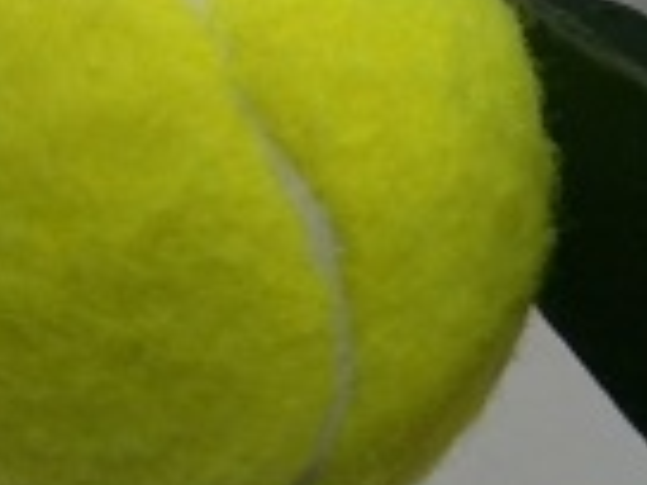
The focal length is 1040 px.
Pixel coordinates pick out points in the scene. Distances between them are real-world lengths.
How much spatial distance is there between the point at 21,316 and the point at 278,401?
0.02m

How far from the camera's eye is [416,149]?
0.08 meters

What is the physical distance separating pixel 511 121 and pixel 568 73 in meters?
0.01

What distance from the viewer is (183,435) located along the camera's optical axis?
0.08 m

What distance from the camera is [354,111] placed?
78 millimetres

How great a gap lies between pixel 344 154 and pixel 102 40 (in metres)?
0.02

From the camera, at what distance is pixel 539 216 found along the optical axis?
0.316 feet

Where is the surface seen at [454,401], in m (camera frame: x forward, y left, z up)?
(0.092, -0.010, -0.013)

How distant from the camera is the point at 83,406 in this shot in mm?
78

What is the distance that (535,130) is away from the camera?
3.75 inches

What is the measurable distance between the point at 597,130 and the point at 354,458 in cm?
3.8

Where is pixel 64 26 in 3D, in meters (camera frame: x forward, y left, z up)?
(0.072, 0.019, 0.016)

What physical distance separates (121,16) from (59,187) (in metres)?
0.01

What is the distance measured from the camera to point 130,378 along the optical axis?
77mm

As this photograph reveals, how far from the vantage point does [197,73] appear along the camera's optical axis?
73mm

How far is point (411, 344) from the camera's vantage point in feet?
0.28

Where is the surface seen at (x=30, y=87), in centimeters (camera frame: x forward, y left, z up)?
(7.2, 2.1, 1.1)

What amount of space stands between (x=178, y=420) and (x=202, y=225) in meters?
0.02
